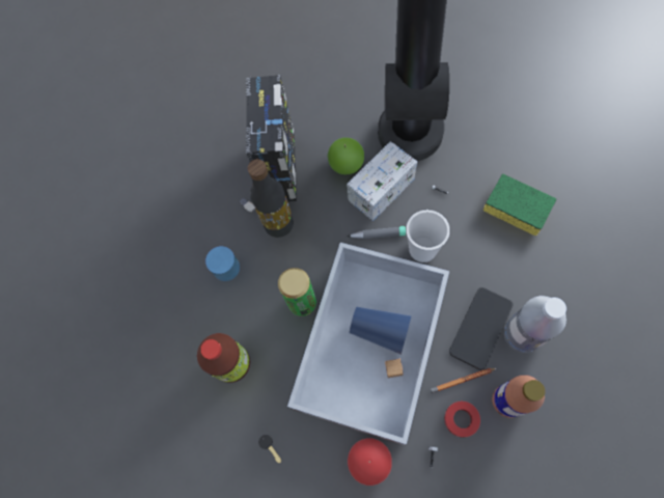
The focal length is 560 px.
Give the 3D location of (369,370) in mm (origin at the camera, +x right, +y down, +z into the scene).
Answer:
(68, 219, 1008)

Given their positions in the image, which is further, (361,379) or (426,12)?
(361,379)

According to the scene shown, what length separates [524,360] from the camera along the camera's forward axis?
0.999 m

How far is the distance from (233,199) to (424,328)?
46.0cm

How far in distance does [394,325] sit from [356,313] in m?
0.070

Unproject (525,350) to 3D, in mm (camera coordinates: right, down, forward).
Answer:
(338, 176, 981)

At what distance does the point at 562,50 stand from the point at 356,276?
2.241 ft

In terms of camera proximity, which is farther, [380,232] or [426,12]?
[380,232]

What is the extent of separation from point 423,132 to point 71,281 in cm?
75.5

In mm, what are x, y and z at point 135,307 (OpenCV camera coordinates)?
(-378, 113, 1081)

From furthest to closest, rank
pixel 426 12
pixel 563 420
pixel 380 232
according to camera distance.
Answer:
pixel 380 232 > pixel 563 420 > pixel 426 12

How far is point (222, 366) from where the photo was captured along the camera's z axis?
91.7 cm

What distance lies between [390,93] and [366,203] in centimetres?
20.5

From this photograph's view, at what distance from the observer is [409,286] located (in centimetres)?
105.7

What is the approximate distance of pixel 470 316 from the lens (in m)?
1.025

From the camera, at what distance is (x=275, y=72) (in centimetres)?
125.2

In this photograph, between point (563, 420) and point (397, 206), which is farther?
point (397, 206)

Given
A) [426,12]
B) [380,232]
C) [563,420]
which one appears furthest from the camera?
[380,232]

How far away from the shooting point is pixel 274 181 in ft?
3.181

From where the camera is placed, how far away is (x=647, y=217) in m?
1.078

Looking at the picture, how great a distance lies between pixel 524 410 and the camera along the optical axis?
2.812ft

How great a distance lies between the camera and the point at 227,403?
3.303 feet

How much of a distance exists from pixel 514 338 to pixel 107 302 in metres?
0.759
